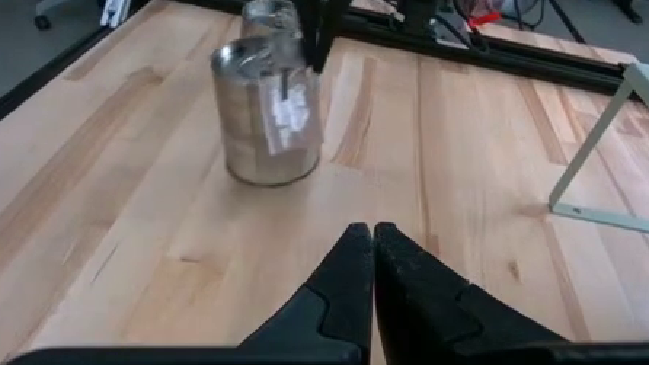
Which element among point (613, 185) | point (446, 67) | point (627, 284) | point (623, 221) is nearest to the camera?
point (627, 284)

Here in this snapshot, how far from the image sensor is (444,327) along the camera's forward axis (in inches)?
2.53

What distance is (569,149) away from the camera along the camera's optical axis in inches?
20.84

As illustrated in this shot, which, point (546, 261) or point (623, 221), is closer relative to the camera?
point (546, 261)

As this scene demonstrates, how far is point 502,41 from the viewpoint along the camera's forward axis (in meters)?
0.679

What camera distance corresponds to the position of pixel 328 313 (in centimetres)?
6.7

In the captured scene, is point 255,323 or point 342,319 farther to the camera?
point 255,323

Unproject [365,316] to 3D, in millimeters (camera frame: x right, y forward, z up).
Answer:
(6, 67, -19)

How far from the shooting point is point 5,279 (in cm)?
30.1

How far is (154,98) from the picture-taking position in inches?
18.66

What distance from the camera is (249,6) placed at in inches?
18.01

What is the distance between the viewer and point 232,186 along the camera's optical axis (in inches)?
15.56

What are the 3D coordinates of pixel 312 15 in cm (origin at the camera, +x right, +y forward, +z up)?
(-0.8, 30.6, 10.8)

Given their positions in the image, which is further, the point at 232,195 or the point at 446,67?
the point at 446,67

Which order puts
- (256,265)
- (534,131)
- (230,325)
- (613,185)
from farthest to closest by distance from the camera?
(534,131)
(613,185)
(256,265)
(230,325)

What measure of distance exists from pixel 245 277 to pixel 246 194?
0.083 metres

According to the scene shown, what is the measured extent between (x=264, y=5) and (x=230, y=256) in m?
0.259

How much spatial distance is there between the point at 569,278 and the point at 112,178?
1.229ft

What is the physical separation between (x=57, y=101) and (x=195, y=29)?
0.698 feet

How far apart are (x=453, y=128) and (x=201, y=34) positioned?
33.0 cm

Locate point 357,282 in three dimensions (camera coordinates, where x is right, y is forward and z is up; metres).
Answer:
(0.005, 0.077, -0.016)

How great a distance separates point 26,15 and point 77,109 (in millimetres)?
2290

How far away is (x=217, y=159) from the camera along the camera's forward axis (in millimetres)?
420
